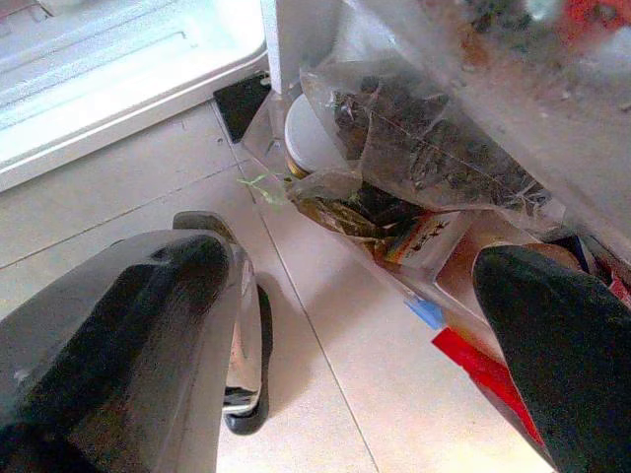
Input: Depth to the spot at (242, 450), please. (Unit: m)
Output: 0.561
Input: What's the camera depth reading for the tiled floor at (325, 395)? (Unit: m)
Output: 0.572
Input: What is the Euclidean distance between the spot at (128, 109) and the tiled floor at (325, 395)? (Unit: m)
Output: 0.478
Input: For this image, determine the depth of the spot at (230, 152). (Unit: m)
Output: 0.573
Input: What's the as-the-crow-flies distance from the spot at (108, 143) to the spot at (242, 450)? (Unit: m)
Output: 0.464
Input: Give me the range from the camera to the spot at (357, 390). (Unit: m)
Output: 0.573
